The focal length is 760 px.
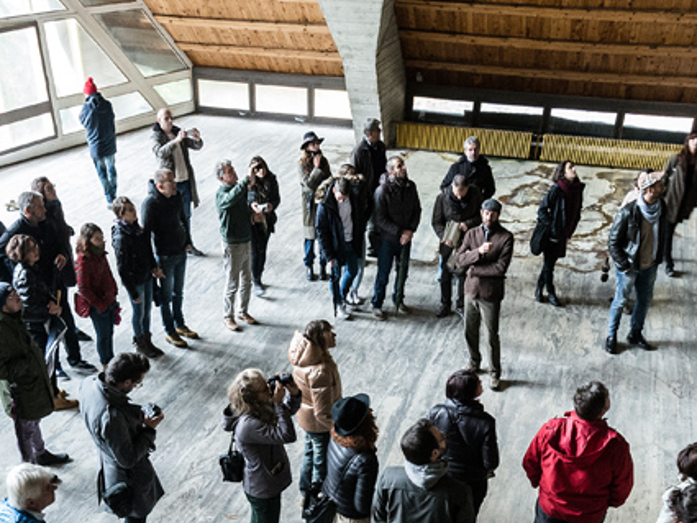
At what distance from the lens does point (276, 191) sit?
702 centimetres

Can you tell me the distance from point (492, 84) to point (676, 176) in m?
5.41

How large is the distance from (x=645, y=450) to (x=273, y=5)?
843 cm

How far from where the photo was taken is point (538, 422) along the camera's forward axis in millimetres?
5731

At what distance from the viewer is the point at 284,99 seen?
13.7 metres

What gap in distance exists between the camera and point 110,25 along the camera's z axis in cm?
1224

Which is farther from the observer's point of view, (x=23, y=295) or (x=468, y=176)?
(x=468, y=176)

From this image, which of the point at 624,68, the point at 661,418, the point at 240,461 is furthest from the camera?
the point at 624,68

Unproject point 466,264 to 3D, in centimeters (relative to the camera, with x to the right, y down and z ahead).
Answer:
(87, 2, 565)

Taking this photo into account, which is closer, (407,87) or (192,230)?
(192,230)

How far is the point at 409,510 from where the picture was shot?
3180mm

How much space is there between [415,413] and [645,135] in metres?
8.34

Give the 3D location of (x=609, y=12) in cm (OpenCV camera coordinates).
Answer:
(333, -319, 978)

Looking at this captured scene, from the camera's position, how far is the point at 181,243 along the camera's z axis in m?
6.05

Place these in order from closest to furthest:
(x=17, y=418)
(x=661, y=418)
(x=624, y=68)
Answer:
(x=17, y=418), (x=661, y=418), (x=624, y=68)

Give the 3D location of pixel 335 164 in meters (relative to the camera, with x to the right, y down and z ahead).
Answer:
(-0.22, -1.51, 11.84)

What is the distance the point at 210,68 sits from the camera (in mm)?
13800

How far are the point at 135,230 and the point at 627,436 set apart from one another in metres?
3.94

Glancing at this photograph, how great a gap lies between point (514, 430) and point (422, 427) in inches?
110

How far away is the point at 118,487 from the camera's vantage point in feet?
12.2

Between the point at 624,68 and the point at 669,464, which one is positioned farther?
the point at 624,68

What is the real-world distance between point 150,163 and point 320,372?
801 centimetres

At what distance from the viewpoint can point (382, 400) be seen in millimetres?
5898
